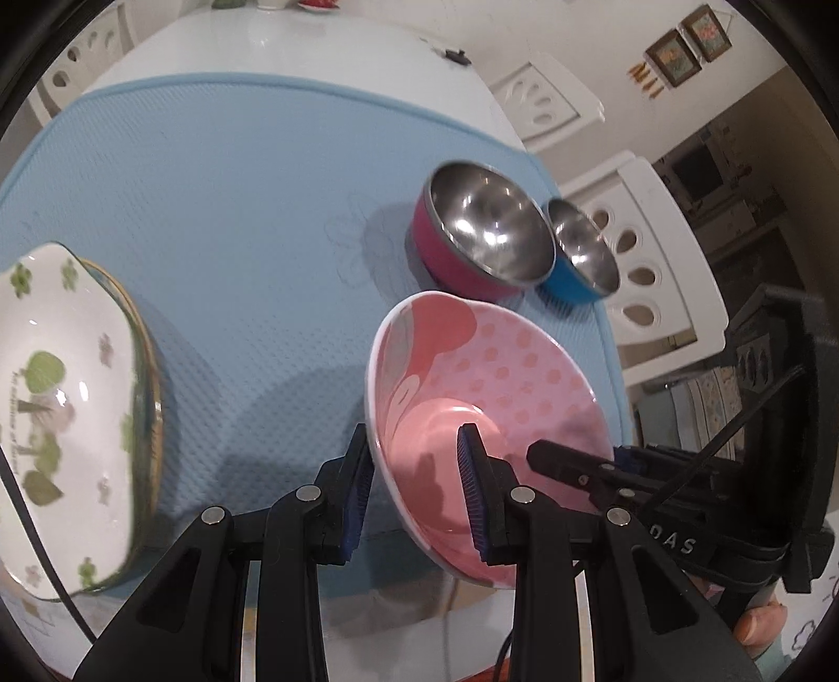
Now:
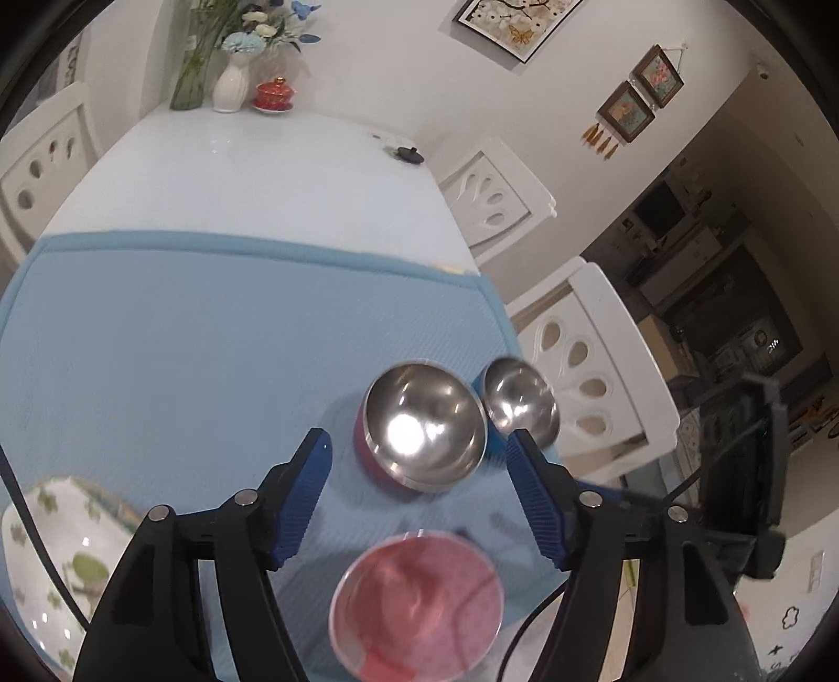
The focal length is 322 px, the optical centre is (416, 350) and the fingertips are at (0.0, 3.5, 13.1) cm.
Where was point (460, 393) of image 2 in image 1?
[526, 206]
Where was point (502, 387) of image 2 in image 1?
[561, 231]
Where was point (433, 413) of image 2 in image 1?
[497, 221]
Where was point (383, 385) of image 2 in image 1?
[445, 179]
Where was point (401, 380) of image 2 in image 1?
[464, 180]
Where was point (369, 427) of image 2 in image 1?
[435, 206]
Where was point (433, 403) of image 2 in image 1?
[497, 210]
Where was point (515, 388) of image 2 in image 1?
[574, 234]
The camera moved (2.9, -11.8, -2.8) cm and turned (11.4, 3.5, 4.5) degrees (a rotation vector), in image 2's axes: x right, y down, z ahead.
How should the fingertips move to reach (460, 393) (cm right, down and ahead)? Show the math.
Same point in image 1: (526, 206)
Lens distortion: too large to triangulate
Estimated depth: about 29.2 cm
Right of the camera = (x - centre x) * depth / focal length = (460 - 416) * 29.2 / 322 = 4.0 cm
Down from the camera = (y - centre y) * depth / focal length = (393 - 350) * 29.2 / 322 = 3.9 cm
Offset = (right, down, depth) - fingertips = (4.0, 3.9, 29.2) - (0.0, 3.5, 13.1) = (4.0, 0.4, 16.1) cm
Between the fingers? no
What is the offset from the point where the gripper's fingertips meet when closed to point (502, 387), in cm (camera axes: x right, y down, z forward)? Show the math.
Same point in image 1: (561, 231)
Lens distortion: too large to triangulate
Estimated depth: about 36.3 cm
Right of the camera: about 10.0 cm
Down from the camera: about 4.4 cm
Offset = (right, down, depth) - fingertips = (10.0, 4.4, 36.3) - (0.0, 3.5, 13.1) = (10.0, 0.9, 23.2) cm
Between the fingers? no
